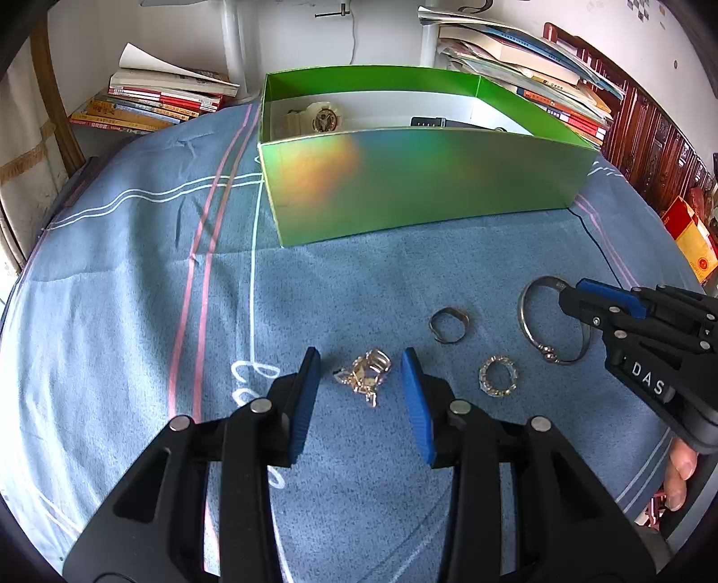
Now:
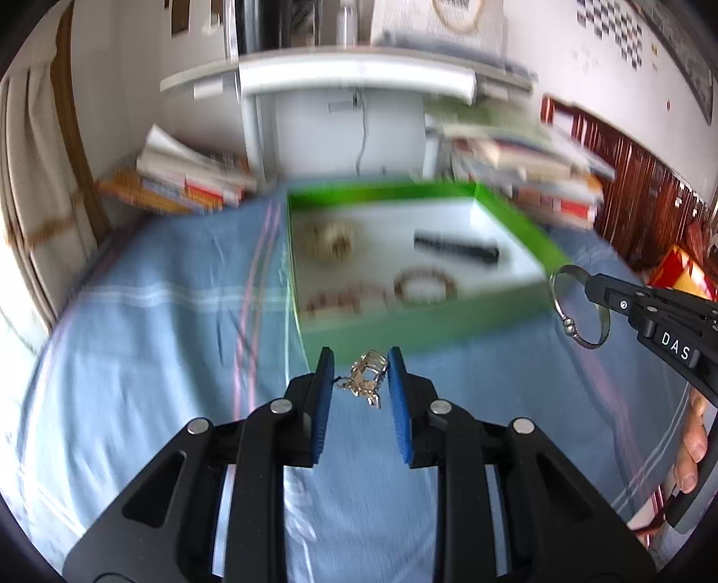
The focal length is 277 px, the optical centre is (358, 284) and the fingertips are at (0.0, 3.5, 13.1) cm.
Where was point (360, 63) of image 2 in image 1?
out of view
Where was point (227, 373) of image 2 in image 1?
[180, 254]
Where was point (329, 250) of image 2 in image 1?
[312, 124]
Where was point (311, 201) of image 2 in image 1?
[293, 82]
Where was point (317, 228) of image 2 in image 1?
[299, 109]
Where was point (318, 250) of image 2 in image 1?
[300, 128]
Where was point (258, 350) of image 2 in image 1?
[221, 228]
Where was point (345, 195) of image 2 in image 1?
[332, 76]
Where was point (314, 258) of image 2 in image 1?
[295, 134]
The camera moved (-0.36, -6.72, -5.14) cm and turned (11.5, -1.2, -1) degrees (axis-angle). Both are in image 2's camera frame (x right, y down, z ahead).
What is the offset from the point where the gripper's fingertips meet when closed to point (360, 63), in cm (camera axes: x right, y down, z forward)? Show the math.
In image 1: out of view, so can't triangulate
Depth ~ 20.4 cm
Right of the camera ~ 0.1 cm
Down from the camera ~ -21.4 cm
From the fingertips = (right, down, depth) - fingertips = (0.1, -21.4, 20.4) - (0.0, 3.5, 13.1) = (0.1, -24.9, 7.3) cm
Is that point where the fingertips would close? no
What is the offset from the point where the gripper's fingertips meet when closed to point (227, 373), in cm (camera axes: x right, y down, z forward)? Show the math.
In image 1: (180, 254)
Lens distortion: too large to triangulate
Depth ~ 22.0 cm
Right of the camera ~ -11.9 cm
Down from the camera ~ 8.0 cm
From the fingertips = (right, down, depth) - fingertips = (-11.9, 8.0, 22.0) - (0.0, 3.5, 13.1) = (-11.9, 4.5, 8.9) cm
Is that point where the fingertips would close? no
